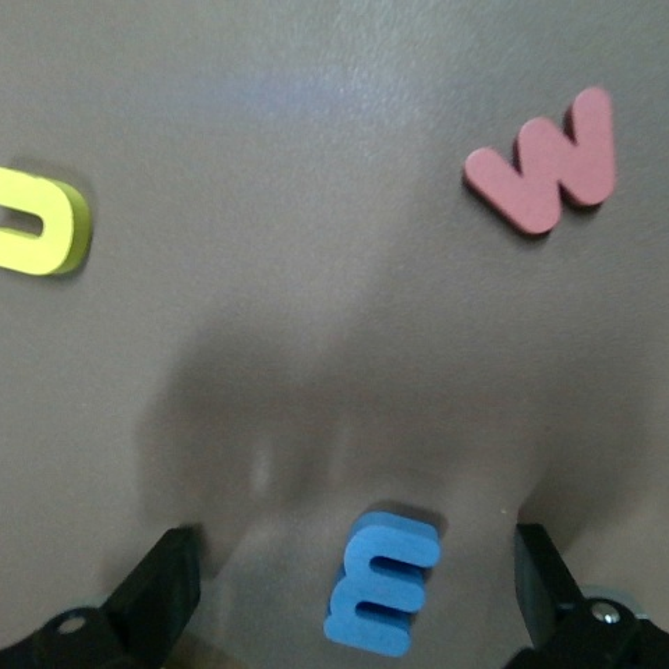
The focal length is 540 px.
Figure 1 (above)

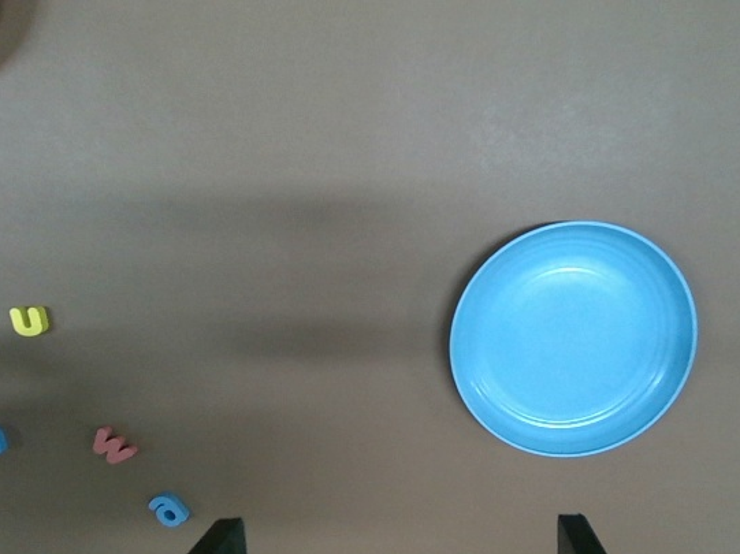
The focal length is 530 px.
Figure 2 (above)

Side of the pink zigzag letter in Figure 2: left.
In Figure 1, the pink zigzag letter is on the right.
